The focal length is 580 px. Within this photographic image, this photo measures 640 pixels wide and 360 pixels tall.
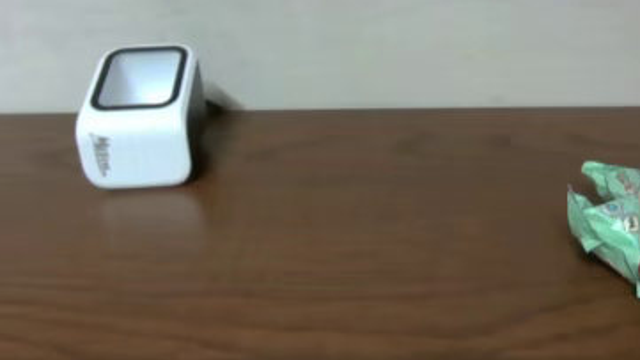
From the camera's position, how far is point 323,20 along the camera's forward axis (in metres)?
0.57

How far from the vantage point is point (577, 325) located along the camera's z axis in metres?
0.32

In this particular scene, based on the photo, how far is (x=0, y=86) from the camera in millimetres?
662

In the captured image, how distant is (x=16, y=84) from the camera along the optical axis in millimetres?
658

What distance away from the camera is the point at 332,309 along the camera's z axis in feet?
1.16

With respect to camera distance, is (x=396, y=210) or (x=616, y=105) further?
(x=616, y=105)

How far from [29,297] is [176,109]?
17.3 cm

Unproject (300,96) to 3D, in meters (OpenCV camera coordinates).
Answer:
(-0.018, -0.087, 0.615)

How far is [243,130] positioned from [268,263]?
22.1cm

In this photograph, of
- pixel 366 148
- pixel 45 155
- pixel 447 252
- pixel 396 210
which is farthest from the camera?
pixel 45 155

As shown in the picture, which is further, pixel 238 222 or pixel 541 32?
pixel 541 32

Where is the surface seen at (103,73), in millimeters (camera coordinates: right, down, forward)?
(-181, -90, 517)

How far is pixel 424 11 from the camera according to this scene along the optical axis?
553mm

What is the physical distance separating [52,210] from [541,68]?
0.46m

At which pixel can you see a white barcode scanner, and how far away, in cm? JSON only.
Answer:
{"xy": [142, 117], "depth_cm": 47.2}

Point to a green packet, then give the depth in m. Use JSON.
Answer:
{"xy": [623, 213], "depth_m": 0.343}

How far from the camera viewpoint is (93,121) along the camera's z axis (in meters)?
0.48

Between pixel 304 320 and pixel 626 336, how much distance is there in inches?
7.40

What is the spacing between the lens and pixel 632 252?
12.82 inches
